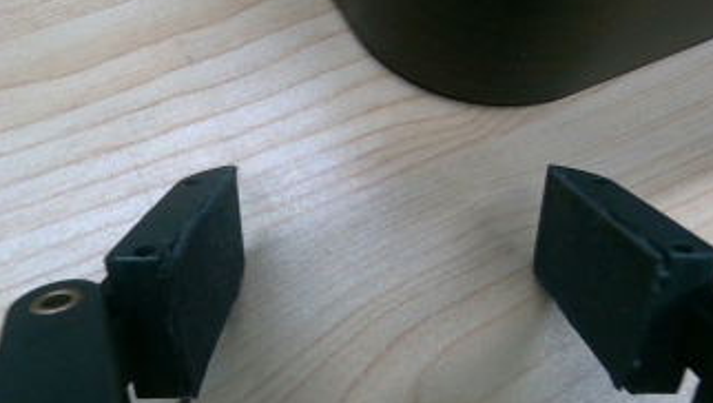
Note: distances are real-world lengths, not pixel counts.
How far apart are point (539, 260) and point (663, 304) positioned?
0.038 meters

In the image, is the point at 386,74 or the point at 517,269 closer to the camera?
the point at 517,269

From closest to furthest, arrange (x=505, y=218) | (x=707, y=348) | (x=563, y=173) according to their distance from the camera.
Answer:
(x=707, y=348) < (x=563, y=173) < (x=505, y=218)

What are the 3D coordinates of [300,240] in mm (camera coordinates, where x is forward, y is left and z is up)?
(106, 12, -9)

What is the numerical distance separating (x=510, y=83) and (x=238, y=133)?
0.067 meters

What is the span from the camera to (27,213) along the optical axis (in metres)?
0.108

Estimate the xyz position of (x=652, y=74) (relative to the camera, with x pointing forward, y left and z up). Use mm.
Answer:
(131, -81, 35)

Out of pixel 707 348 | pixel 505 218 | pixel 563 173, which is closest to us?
pixel 707 348

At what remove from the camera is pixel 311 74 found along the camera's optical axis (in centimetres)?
12.8

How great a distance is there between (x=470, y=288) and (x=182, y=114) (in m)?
0.081

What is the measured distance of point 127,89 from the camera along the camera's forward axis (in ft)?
0.407

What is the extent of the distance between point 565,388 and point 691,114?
82 mm

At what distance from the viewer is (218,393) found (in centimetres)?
9.2

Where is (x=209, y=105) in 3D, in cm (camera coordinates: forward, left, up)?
(12.3, 3.7, 2.4)

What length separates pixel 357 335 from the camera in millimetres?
98

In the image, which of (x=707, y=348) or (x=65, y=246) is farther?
(x=65, y=246)

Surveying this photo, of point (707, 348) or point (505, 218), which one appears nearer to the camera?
point (707, 348)

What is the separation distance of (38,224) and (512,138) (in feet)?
0.370

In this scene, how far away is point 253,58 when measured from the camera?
0.425 ft

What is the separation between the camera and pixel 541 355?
0.317 feet

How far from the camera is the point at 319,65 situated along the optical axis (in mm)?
129

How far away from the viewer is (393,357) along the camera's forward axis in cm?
9.6

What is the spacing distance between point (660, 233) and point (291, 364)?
68 millimetres
